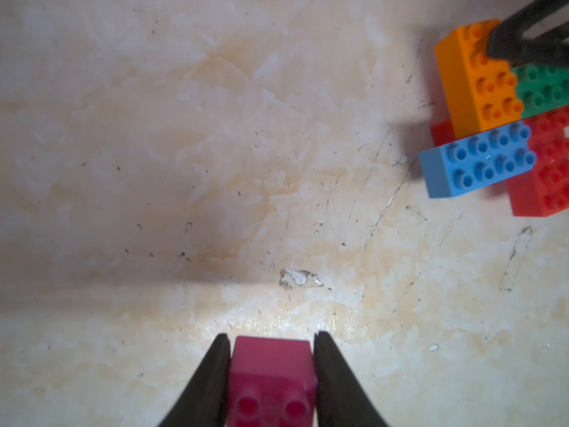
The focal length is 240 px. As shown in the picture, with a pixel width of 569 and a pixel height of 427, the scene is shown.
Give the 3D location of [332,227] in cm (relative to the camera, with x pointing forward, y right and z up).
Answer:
(18.1, 3.5, -1.0)

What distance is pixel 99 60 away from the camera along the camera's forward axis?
0.482 feet

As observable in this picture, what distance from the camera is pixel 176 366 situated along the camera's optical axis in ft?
0.53

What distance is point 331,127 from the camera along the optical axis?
17.9 cm

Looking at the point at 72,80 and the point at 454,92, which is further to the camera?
the point at 454,92

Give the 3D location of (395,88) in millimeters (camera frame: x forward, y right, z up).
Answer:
(189, 85, 90)

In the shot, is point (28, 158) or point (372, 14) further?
point (372, 14)

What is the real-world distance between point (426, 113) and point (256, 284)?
0.18 metres

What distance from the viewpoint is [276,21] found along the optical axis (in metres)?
0.17

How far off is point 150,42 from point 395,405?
306 mm

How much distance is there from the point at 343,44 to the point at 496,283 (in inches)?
8.64

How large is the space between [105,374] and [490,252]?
30.2cm

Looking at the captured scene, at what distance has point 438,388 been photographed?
0.20 m

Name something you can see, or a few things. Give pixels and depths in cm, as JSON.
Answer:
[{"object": "small pink square brick", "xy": [272, 373], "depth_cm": 8.0}]

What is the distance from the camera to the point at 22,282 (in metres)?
0.14

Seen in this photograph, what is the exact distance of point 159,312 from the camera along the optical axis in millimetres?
157

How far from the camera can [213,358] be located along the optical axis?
0.08m

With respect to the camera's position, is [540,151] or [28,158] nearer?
[28,158]
